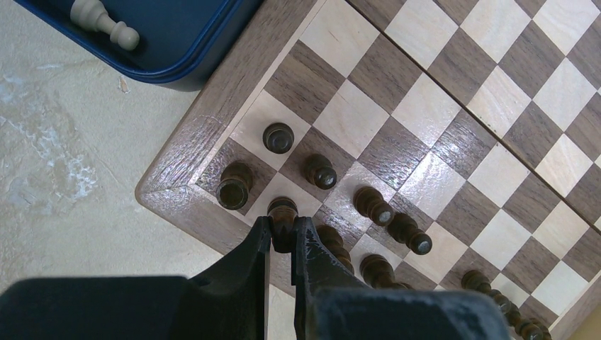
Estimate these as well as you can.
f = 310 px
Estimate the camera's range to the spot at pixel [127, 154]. around 17.2 centimeters
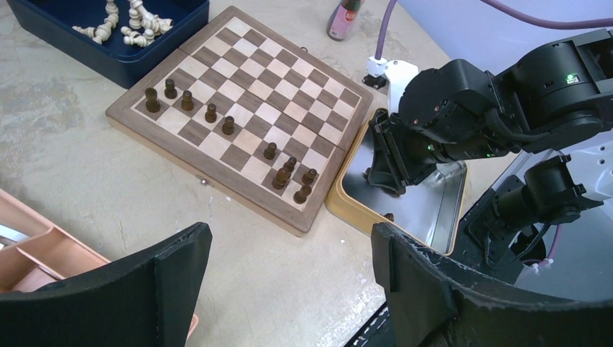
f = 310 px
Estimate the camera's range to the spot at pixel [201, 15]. around 46.1 centimeters
